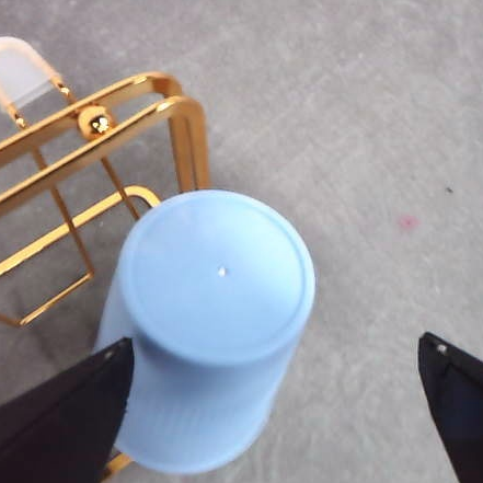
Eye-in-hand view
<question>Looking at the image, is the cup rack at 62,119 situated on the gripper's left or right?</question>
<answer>Left</answer>
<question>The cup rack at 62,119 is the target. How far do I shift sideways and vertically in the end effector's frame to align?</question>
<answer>5.3 cm to the left and 5.9 cm up</answer>
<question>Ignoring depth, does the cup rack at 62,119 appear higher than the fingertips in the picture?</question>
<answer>Yes</answer>
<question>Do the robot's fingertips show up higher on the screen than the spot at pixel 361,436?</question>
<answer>Yes</answer>
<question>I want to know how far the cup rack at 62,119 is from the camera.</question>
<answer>12.4 cm</answer>
